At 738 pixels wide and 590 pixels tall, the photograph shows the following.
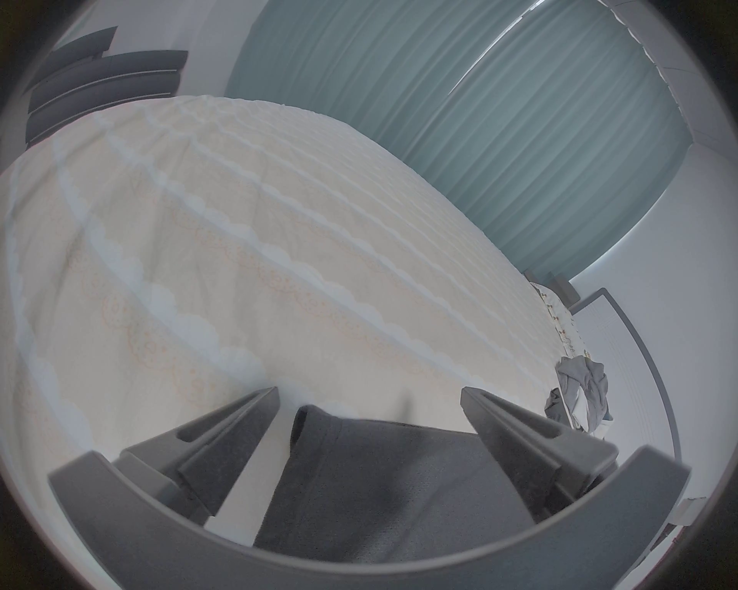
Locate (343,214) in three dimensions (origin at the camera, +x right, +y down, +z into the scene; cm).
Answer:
(-2.9, -9.4, 22.4)

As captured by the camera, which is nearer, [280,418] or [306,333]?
[280,418]

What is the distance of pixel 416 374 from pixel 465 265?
31.1 cm

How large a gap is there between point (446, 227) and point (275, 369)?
51.0 centimetres

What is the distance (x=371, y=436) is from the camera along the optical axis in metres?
0.096

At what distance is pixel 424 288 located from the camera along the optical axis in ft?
0.751

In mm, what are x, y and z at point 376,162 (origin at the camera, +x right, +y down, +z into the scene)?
(25, -392, 525)

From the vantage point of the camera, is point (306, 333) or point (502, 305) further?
point (502, 305)

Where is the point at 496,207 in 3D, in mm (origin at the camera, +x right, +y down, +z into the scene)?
(892, -608, 1171)

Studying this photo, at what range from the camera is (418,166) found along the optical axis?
115.5 cm

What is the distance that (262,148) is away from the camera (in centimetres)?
22.4

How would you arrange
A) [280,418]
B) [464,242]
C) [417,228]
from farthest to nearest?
[464,242], [417,228], [280,418]

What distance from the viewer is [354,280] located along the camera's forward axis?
16.9 cm

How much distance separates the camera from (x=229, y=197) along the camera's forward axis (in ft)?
0.466

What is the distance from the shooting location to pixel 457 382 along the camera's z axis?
6.62 inches

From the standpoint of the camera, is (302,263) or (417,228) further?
(417,228)

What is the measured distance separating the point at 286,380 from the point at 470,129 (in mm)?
1519

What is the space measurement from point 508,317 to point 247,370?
463 mm

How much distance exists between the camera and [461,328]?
0.742 feet

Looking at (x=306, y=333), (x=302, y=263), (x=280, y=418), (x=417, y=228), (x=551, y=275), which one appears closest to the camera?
(x=280, y=418)

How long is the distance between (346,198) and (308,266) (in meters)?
0.155

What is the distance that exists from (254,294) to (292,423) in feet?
0.250

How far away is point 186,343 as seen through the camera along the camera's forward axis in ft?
0.244
